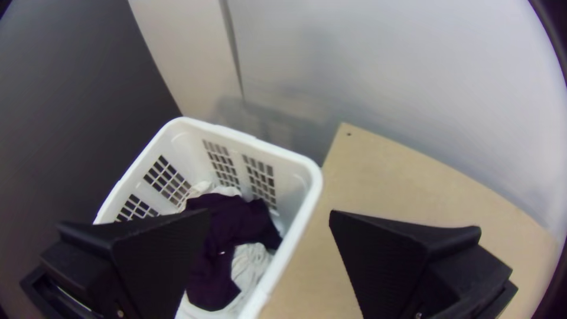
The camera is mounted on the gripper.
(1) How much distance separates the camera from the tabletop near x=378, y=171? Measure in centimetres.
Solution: 33.4
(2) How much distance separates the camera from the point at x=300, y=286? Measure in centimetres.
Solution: 25.0
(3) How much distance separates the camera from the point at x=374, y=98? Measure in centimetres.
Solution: 44.1
